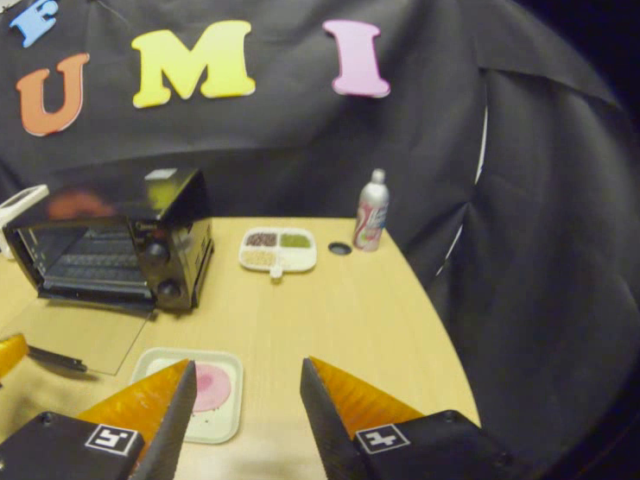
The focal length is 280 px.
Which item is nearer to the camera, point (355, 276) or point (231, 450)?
point (231, 450)

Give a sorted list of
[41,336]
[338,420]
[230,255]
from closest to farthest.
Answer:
[338,420] < [41,336] < [230,255]

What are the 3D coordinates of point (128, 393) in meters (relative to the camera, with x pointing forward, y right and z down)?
(0.079, -0.077, 0.076)

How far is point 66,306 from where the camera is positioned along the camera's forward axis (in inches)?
13.11

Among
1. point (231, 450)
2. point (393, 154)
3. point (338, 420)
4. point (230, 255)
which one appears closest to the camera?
point (338, 420)

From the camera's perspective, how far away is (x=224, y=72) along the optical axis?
21.68 inches

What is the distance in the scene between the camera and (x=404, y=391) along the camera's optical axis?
0.31 meters

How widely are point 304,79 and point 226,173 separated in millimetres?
359

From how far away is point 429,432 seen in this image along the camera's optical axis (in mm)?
65

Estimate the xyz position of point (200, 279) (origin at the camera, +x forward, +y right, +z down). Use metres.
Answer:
(0.434, -0.201, 0.076)

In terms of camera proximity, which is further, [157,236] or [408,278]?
[408,278]

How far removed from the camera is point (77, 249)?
415mm

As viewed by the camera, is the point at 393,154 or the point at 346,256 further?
the point at 393,154

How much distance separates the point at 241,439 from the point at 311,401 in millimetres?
215

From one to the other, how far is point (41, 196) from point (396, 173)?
1.02 metres

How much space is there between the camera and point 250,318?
0.41m

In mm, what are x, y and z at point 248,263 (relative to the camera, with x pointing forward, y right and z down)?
(522, -138, 52)

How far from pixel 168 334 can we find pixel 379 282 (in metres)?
0.40

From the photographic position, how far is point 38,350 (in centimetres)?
20.0

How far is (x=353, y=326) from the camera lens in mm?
419

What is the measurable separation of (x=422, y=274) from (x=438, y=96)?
0.70 m

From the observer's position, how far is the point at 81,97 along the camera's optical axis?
0.44m

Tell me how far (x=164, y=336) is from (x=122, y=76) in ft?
2.42
